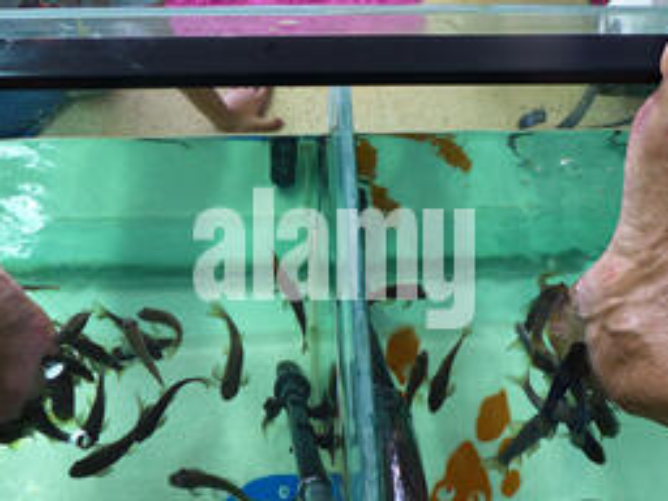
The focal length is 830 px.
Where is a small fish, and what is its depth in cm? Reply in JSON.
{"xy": [131, 434], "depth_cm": 54.1}
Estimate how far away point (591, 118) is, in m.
0.629
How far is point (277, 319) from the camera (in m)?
0.598
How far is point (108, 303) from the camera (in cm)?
59.7
